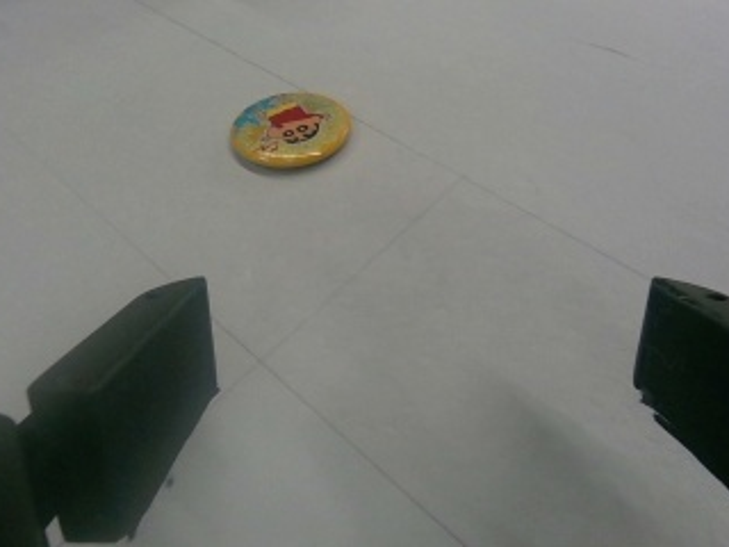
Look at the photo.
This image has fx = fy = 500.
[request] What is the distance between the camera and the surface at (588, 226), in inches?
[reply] Approx. 6.2in.
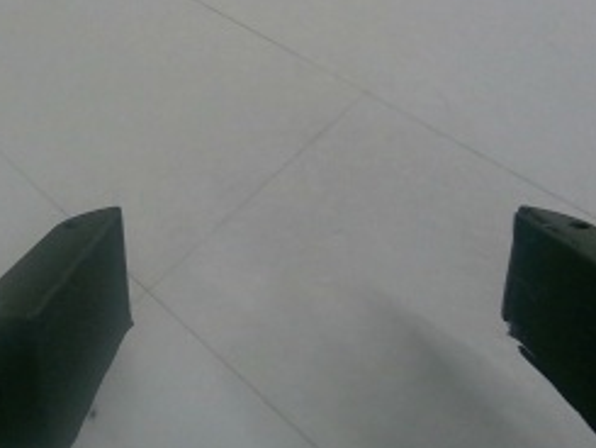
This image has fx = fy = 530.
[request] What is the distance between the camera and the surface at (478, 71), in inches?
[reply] Approx. 7.0in.
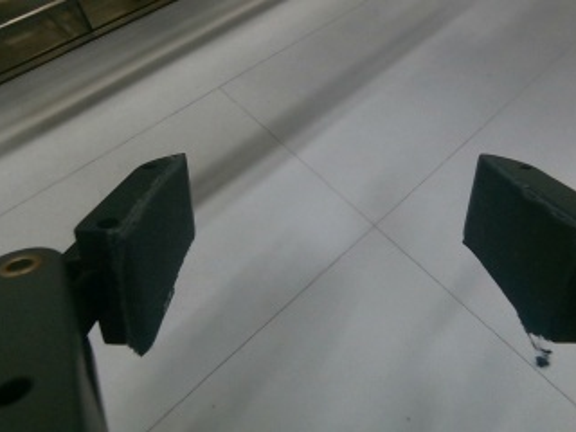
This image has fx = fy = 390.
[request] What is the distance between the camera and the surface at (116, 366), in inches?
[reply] Approx. 4.6in.
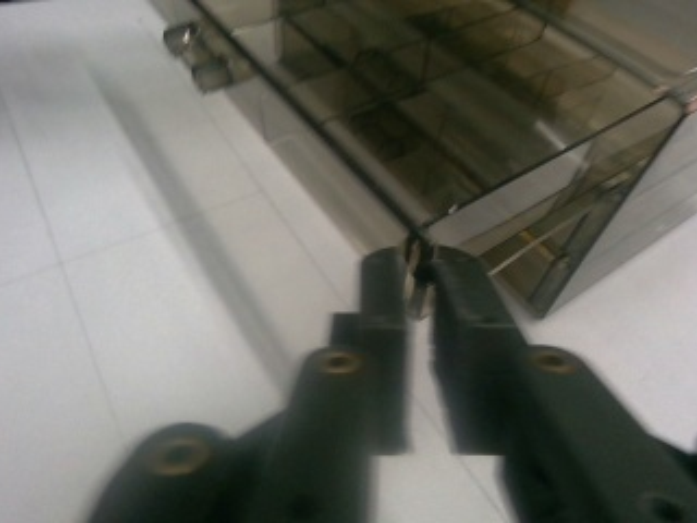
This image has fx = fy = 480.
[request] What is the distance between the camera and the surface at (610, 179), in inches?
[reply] Approx. 4.8in.
